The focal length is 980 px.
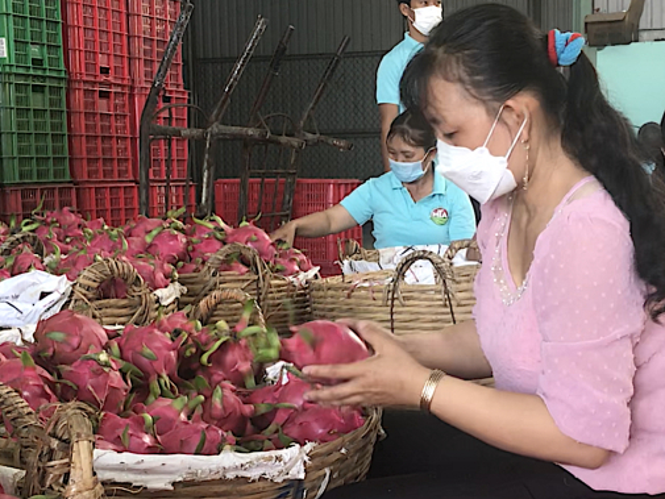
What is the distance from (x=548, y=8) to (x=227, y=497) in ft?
26.4

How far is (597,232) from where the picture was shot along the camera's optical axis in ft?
4.38

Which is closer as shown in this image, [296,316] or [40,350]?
[40,350]

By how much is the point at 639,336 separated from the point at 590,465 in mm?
196

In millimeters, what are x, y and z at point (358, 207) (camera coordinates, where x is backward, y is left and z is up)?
(-3476, -93, 149)

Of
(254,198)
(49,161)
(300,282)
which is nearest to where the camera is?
(300,282)

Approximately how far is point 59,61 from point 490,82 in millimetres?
3819

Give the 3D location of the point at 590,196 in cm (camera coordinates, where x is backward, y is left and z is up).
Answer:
(-138, -36, 7)

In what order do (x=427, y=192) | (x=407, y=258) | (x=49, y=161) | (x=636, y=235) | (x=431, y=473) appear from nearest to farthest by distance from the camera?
(x=636, y=235) → (x=431, y=473) → (x=407, y=258) → (x=427, y=192) → (x=49, y=161)

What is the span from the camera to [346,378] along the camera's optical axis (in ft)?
4.48

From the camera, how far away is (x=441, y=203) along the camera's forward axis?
11.1 feet

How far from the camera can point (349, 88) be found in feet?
29.7

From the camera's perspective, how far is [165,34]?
218 inches

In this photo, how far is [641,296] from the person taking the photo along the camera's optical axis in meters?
1.36

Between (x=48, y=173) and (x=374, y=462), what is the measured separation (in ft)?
10.8

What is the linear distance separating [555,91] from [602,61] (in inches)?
283

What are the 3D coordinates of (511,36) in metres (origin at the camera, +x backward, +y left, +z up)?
(-1.42, -0.26, 0.31)

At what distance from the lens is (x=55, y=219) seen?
3369mm

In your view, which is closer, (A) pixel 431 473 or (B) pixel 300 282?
(A) pixel 431 473

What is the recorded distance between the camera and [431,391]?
4.52 ft

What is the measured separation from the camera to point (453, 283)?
2487mm

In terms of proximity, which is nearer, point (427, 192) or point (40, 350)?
point (40, 350)

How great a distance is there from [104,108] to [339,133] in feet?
13.7
